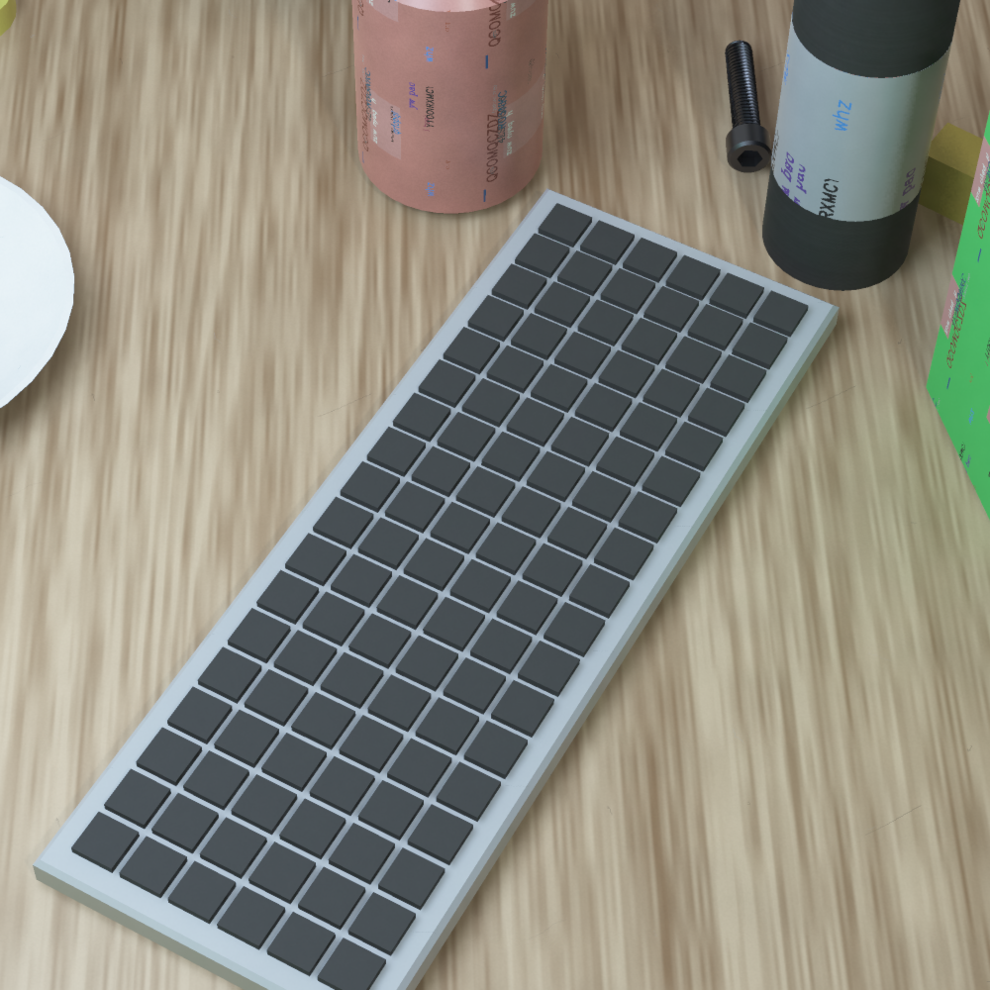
the keyboard at pixel 442,613 or the bolt at pixel 744,113 farther away ... The bolt.
the block at pixel 950,172 z distance from camera ... 102.3 centimetres.
the spot at pixel 956,26 distance from viewpoint ... 111.2 centimetres.
depth to the spot at pixel 443,338 ... 97.9 centimetres.
the spot at pixel 401,157 range from camera ... 101.3 centimetres.
